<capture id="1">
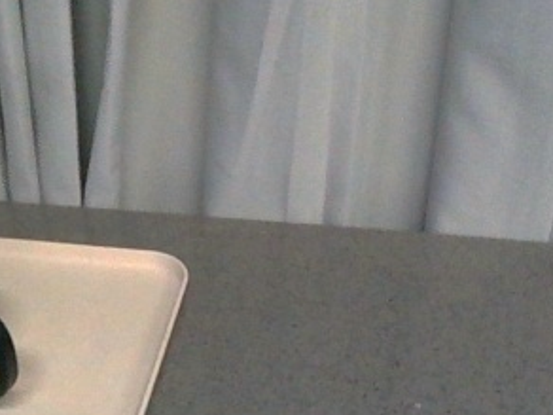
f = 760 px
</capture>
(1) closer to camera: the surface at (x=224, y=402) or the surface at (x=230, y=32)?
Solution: The surface at (x=224, y=402).
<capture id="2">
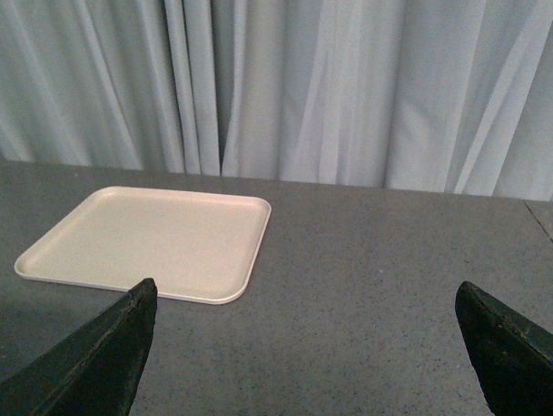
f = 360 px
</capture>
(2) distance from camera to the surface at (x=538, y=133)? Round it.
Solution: 53 cm.
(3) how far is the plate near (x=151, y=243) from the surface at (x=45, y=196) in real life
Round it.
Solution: 27 cm.
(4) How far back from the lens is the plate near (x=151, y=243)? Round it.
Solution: 52 cm.
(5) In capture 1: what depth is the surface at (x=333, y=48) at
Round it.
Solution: 59 cm.
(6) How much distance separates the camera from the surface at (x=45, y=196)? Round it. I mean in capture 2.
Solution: 64 cm.
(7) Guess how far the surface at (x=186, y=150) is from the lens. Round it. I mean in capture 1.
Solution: 66 cm.
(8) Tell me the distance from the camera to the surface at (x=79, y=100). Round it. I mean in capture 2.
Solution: 69 cm.
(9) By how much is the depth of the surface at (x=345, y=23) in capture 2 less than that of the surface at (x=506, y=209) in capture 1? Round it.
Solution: 14 cm.
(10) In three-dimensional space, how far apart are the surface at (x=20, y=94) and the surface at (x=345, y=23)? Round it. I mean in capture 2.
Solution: 63 cm.
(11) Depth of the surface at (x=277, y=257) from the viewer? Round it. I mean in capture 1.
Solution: 62 cm.
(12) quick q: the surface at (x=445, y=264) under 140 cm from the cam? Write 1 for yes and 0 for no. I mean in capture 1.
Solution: 1
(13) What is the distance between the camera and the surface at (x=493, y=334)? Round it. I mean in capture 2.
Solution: 8 cm.
